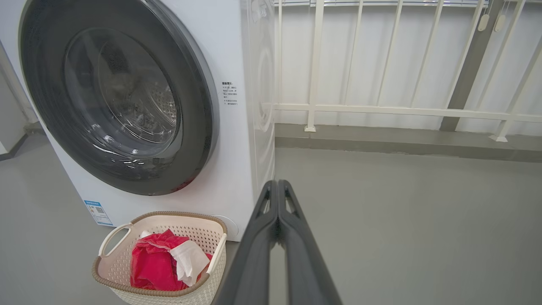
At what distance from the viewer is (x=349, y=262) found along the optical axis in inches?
23.04

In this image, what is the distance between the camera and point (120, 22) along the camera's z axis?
37.2cm

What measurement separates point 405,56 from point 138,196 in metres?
1.394

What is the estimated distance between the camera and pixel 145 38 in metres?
0.378

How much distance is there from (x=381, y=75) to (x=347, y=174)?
0.620m

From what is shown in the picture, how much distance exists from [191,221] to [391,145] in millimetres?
1116

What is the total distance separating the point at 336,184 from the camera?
0.926 m

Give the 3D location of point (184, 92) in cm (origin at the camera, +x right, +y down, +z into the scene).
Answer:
(-16.4, -11.4, 40.2)

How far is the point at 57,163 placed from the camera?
3.748ft

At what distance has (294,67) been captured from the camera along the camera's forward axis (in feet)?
3.897

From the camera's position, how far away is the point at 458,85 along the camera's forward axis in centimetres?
112.9

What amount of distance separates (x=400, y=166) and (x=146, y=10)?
115.4cm

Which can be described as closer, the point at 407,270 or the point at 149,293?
the point at 149,293

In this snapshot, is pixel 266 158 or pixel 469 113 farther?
pixel 469 113

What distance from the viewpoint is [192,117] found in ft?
1.379

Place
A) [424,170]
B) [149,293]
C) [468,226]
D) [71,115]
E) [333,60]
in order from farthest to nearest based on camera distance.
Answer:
1. [333,60]
2. [424,170]
3. [468,226]
4. [71,115]
5. [149,293]

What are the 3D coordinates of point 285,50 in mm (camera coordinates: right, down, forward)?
(90, -566, 1153)

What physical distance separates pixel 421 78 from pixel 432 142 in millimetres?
361

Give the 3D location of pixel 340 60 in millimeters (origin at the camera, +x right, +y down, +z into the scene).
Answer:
(396, -511, 1154)

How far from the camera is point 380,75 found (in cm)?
116.2

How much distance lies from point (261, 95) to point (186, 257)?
1.404 feet

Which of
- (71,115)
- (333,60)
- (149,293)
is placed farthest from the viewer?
(333,60)

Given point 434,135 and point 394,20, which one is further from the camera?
point 434,135
